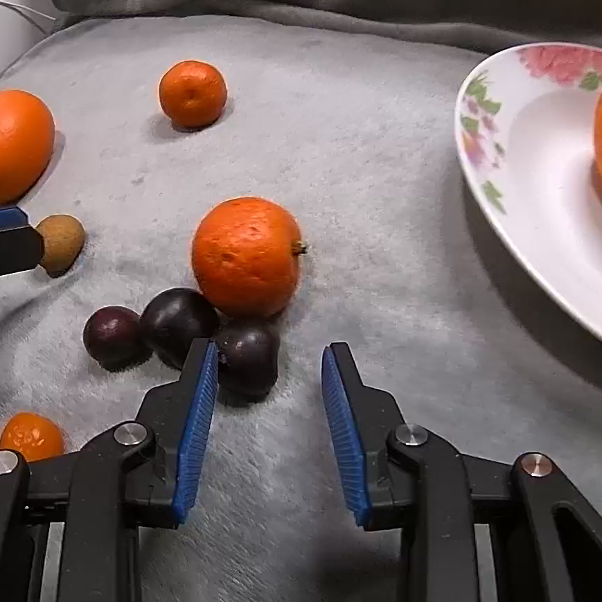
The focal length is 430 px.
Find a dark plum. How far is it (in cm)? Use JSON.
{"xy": [179, 316], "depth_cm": 13.4}
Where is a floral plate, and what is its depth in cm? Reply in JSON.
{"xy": [537, 134], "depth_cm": 15.9}
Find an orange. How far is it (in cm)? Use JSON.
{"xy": [5, 138], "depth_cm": 20.6}
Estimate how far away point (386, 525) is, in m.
0.06
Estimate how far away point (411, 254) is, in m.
0.15
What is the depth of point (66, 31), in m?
0.38
